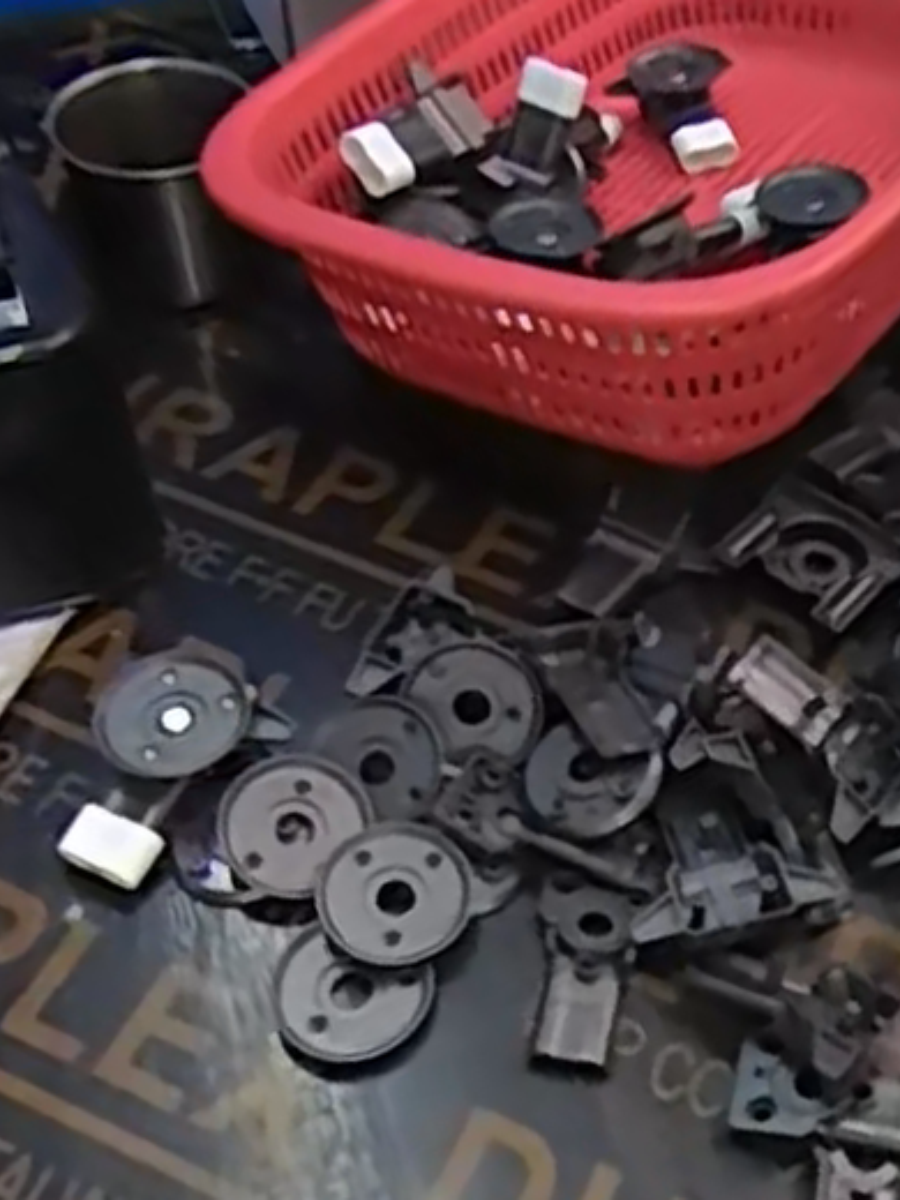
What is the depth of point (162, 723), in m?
0.45
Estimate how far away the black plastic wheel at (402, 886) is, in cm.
43.4
